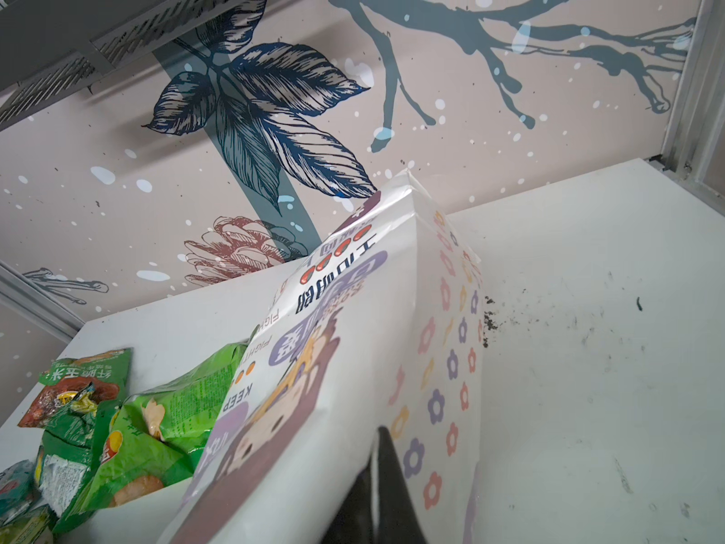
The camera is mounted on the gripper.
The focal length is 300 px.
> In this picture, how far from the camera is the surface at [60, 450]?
14.8 in
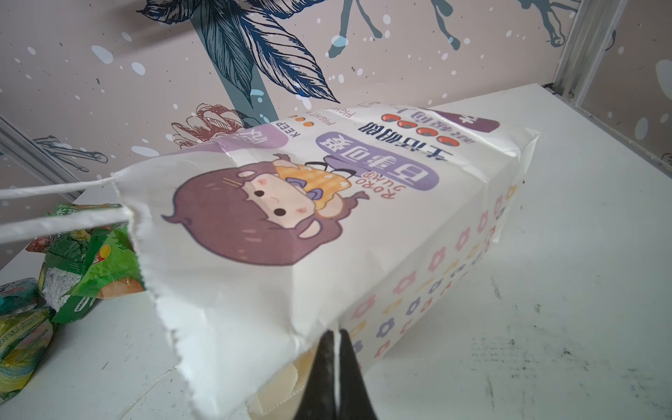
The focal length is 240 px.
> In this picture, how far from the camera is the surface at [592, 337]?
7.6 in
